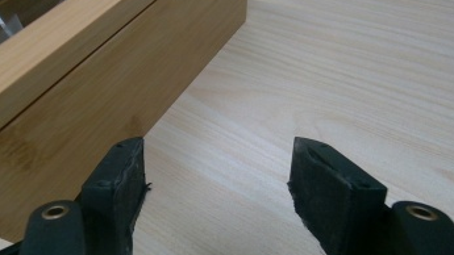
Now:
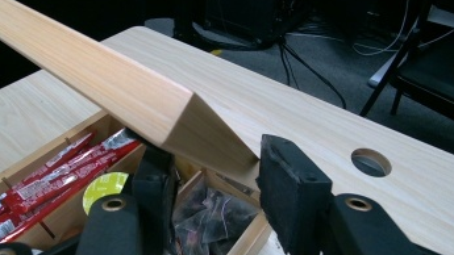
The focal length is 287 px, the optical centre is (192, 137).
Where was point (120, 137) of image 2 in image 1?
out of view
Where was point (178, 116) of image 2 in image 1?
moved
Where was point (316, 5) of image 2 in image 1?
out of view
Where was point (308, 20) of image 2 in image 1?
out of view
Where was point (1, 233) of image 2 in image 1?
out of view
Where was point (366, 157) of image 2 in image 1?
out of view
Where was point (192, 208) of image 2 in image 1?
out of view
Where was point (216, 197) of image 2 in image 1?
out of view
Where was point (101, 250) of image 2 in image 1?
on the gripper
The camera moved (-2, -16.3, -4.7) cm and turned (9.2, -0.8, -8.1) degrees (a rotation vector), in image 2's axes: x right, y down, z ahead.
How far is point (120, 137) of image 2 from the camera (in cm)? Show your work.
Same point in image 1: out of view, so can't triangulate
Depth ≈ 32.9 cm
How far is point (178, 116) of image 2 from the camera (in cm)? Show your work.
Same point in image 1: it moved, so can't triangulate
Depth ≈ 6.0 cm
